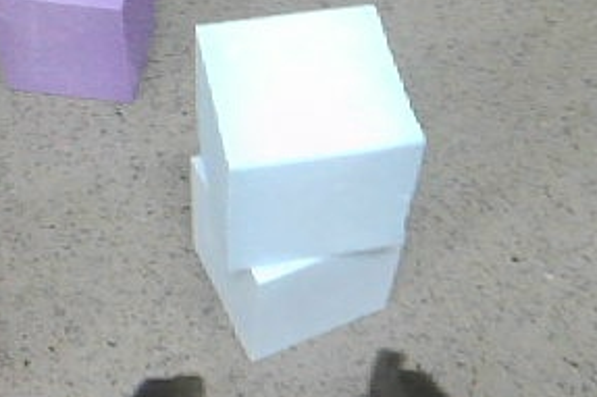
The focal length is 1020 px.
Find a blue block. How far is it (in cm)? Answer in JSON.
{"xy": [310, 140], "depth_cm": 30.3}
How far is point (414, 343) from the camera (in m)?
0.401
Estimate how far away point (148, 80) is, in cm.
47.3
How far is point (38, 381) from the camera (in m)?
0.385
